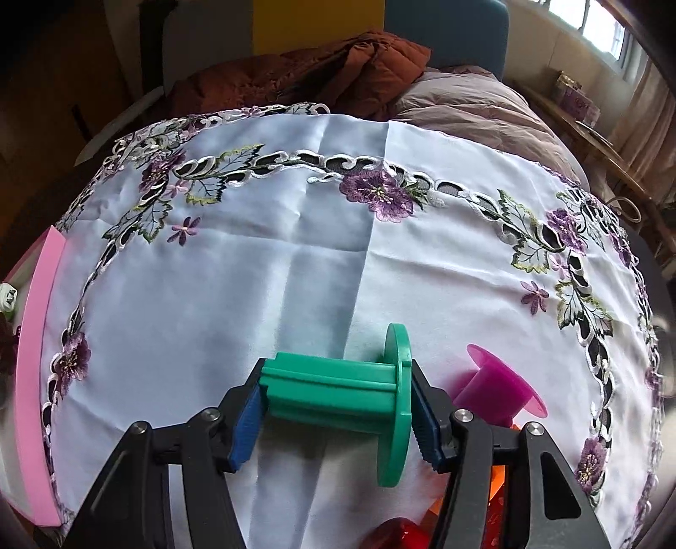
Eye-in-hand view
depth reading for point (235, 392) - 0.09 meters
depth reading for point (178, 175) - 0.20 meters
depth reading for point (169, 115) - 0.40 meters
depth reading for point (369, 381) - 0.10 meters
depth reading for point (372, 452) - 0.11 meters
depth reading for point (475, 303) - 0.15 meters
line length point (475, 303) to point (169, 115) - 0.69 meters
